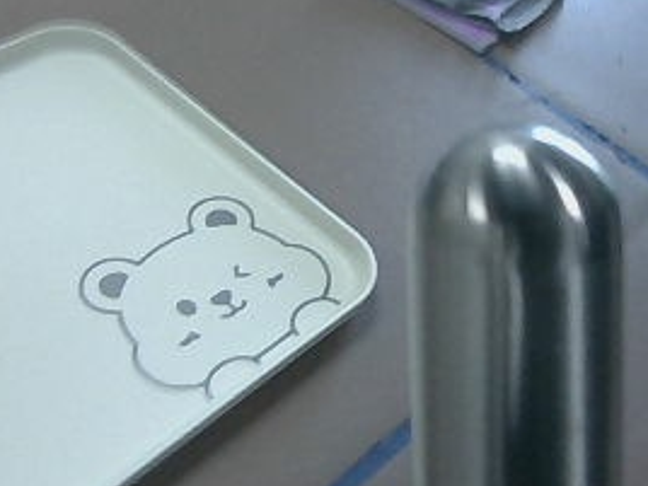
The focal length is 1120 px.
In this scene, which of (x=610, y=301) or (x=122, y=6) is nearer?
(x=610, y=301)

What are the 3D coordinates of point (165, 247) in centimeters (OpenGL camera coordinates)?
(-8.0, -0.2, -59.0)

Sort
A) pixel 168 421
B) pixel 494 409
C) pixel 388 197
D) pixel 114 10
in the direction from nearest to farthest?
pixel 494 409 < pixel 168 421 < pixel 388 197 < pixel 114 10

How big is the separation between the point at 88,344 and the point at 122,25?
244 mm

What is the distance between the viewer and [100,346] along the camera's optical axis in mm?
544

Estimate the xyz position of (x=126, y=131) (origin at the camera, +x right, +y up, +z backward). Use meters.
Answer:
(-0.110, 0.063, -0.643)

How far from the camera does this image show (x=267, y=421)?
1.737ft

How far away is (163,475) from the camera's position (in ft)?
1.659

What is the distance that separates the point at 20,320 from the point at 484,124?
0.298 meters

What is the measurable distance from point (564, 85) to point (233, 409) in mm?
332

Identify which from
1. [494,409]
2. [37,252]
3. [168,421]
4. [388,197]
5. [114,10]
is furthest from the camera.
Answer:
[114,10]

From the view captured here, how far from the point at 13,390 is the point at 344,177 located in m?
0.215

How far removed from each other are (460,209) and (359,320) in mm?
474

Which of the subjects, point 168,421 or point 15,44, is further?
point 15,44

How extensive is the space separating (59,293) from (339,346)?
0.450ft

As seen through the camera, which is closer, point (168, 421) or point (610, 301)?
point (610, 301)

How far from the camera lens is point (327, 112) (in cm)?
67.9

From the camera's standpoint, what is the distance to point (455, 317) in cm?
10.5

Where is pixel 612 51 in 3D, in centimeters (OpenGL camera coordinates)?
(20.0, 13.2, -75.9)

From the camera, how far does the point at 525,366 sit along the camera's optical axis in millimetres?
103

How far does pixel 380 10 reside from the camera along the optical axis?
75.4cm

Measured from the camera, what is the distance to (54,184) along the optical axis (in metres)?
0.608

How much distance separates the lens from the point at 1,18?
2.281 ft
